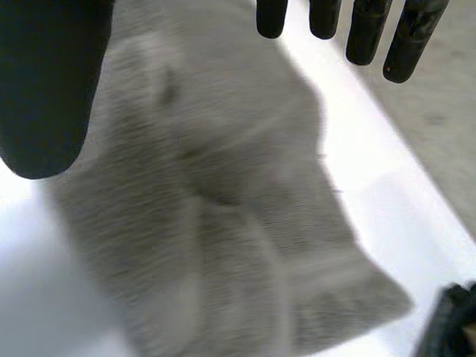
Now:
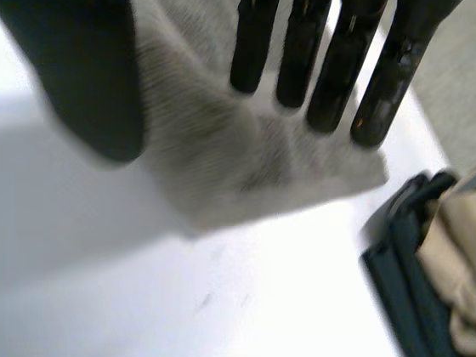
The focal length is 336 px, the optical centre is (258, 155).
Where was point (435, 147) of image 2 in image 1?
[460, 230]
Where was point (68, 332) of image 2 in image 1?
out of view
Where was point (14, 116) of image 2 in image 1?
out of view
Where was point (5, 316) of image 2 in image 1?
out of view
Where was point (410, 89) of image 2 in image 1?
[425, 173]
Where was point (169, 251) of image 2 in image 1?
out of view
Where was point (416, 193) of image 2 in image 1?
[453, 315]
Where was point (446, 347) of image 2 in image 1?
out of view
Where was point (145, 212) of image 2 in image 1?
out of view
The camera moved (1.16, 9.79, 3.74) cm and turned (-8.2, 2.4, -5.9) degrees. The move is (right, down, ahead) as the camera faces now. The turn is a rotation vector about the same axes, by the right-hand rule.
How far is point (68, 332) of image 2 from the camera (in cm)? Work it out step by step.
Match in image 1: out of view, so can't triangulate
Estimated depth ≈ 12.0 cm
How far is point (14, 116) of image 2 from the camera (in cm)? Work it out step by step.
Match in image 1: out of view, so can't triangulate
Estimated depth ≈ 13.3 cm
